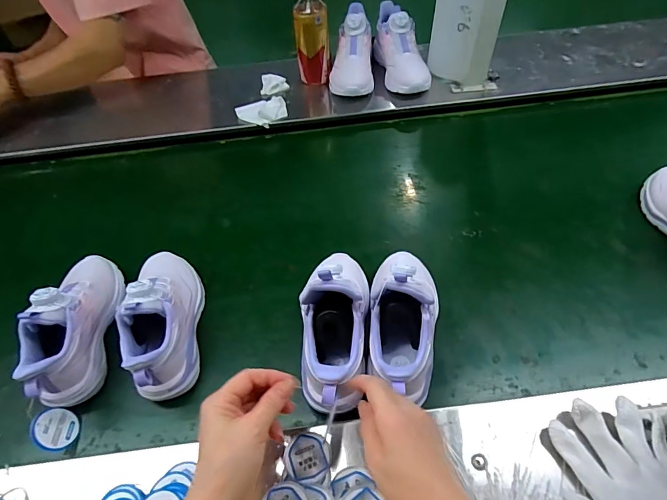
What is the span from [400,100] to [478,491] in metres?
0.674

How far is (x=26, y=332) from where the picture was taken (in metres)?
0.455

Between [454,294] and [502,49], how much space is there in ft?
2.067

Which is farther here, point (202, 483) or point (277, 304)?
point (277, 304)

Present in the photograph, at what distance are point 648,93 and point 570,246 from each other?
469mm

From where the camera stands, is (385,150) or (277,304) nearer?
(277,304)

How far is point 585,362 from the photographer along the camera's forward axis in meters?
0.486

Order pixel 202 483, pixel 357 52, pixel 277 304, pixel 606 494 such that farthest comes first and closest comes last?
pixel 357 52 → pixel 277 304 → pixel 606 494 → pixel 202 483

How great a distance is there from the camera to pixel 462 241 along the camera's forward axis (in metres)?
0.611

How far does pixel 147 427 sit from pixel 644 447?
1.702 ft

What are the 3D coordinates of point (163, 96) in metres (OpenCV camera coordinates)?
(-0.373, -0.339, 0.893)

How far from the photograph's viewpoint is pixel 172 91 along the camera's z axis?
895mm

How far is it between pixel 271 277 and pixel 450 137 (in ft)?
1.451

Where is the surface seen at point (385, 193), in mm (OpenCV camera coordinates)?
(87, -94, 678)

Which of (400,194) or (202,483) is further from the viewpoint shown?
(400,194)

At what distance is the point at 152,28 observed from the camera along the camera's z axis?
835mm

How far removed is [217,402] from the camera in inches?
13.59

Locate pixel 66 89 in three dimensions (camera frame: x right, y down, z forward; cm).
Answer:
(-53.3, -32.0, 81.0)

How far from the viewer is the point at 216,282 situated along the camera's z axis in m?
0.582

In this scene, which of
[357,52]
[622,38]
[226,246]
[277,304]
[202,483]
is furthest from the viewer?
[622,38]

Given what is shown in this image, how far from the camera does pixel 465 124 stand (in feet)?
2.570

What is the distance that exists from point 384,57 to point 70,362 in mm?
746

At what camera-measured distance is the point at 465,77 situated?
2.624 ft
